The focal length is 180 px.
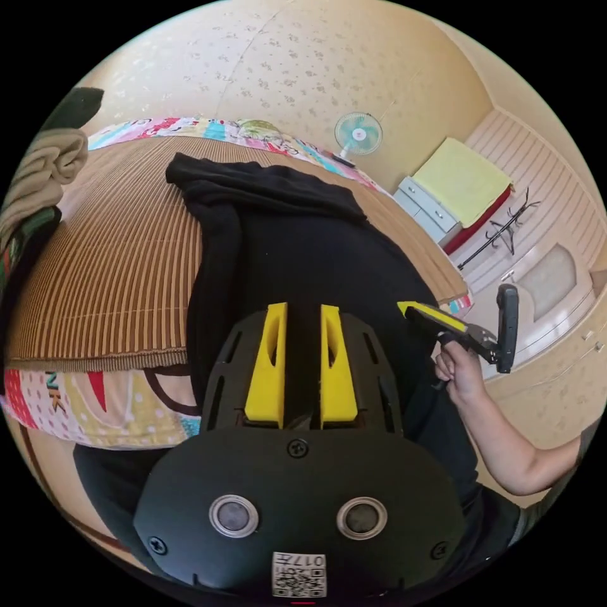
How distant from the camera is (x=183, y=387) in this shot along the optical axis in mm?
123

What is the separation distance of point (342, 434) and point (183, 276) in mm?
205

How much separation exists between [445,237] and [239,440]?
2.323 m

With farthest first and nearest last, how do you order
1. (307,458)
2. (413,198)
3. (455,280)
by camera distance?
(413,198)
(455,280)
(307,458)

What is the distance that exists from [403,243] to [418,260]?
8.0 centimetres

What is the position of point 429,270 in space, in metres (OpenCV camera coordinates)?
(0.455, -0.146, 0.559)

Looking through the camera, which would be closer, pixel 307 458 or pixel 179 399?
pixel 307 458

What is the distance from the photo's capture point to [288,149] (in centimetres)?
78.7

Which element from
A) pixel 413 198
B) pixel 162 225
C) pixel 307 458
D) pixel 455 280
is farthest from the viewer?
pixel 413 198

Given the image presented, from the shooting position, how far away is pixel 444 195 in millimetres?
1463

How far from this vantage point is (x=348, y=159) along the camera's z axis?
4.139ft

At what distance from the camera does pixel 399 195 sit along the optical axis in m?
1.824

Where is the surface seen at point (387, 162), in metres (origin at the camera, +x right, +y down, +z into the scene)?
(0.934, -1.696, 1.503)

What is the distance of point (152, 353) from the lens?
11.7 cm

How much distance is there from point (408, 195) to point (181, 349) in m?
2.571

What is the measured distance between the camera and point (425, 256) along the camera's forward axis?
2.044 feet

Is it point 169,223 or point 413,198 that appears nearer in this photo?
point 169,223

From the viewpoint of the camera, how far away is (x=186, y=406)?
12.0 centimetres

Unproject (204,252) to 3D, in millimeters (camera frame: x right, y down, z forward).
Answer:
(-118, -66, 181)

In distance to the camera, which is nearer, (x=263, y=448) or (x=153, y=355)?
(x=263, y=448)

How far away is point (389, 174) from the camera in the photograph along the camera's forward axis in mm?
1665

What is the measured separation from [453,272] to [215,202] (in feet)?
3.389

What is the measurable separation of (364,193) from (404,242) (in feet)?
1.317
